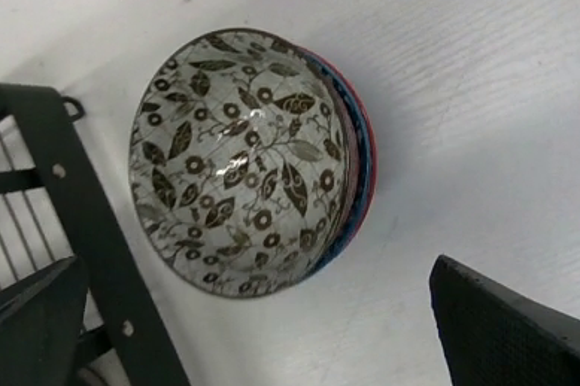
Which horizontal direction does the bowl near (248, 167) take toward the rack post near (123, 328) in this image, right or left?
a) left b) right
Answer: a
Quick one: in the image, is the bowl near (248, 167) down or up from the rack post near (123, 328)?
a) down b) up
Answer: b
